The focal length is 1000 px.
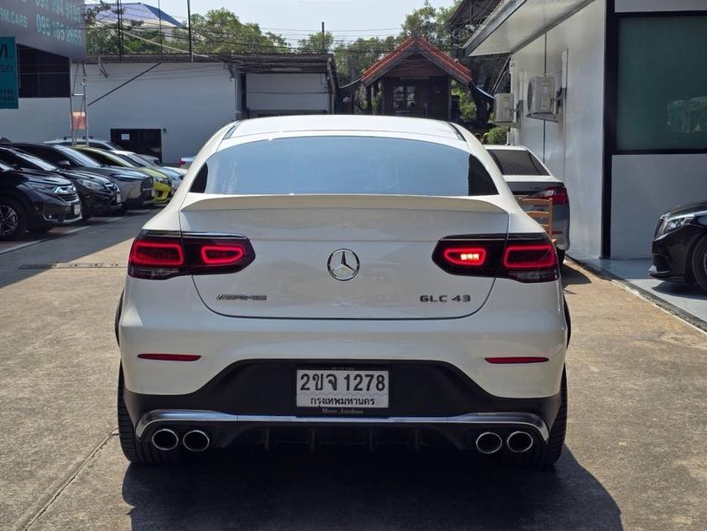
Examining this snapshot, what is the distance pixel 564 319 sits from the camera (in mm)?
4064

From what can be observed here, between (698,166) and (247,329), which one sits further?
(698,166)

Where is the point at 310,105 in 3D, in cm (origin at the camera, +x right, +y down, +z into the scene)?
(-198, -734, 4605)

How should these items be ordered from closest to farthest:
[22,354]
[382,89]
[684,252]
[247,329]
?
1. [247,329]
2. [22,354]
3. [684,252]
4. [382,89]

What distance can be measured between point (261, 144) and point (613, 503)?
7.34 ft

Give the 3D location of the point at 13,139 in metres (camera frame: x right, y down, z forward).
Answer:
(-15.03, -5.56, 44.25)

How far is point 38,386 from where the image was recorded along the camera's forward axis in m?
6.27

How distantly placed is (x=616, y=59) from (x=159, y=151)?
32847 mm

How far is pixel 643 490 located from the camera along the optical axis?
4445 millimetres

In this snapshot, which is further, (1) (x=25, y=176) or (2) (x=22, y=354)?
(1) (x=25, y=176)

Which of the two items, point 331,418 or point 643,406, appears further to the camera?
point 643,406

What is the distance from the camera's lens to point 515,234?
3.93 m

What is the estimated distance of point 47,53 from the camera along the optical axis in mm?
26030

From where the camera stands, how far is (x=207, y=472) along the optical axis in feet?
15.4

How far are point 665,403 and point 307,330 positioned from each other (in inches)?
116

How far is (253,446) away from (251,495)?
0.71 m

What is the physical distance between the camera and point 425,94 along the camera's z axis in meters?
48.5

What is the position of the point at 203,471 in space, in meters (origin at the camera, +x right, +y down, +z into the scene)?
(-0.70, 0.96, 4.70)

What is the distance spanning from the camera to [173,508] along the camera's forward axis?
13.8ft

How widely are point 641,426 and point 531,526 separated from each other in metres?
1.63

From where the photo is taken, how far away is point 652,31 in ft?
42.9

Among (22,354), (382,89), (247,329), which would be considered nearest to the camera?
(247,329)

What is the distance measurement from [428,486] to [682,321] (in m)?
4.92
